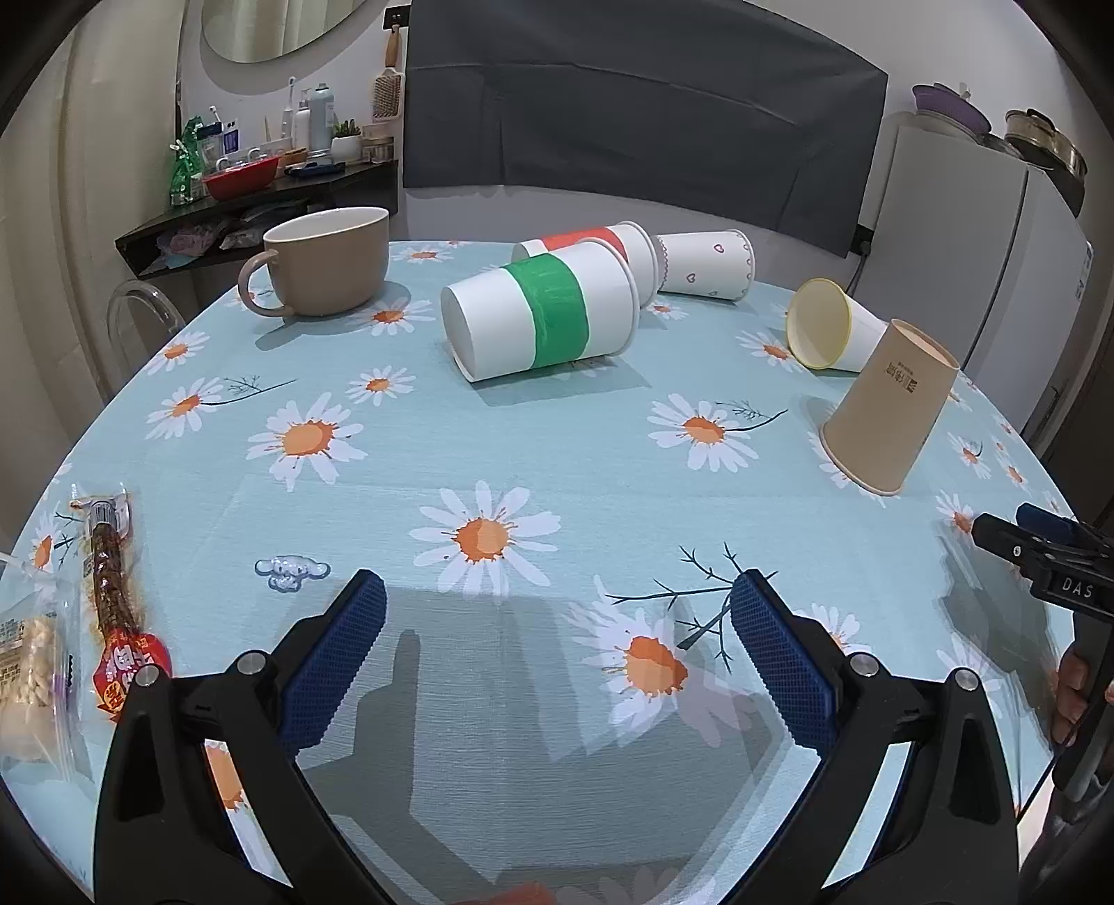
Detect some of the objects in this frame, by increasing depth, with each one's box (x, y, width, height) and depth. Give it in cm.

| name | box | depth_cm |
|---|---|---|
| brown paper cup | [819, 320, 140, 176] | 19.0 |
| yellow rimmed paper cup | [441, 237, 199, 145] | 20.9 |
| brown mug | [237, 207, 152, 110] | 24.5 |
| white red paper cup | [512, 221, 152, 86] | 28.3 |
| yellow rimmed paper cup | [786, 278, 100, 94] | 29.2 |
| white red paper cup | [658, 230, 97, 71] | 34.8 |

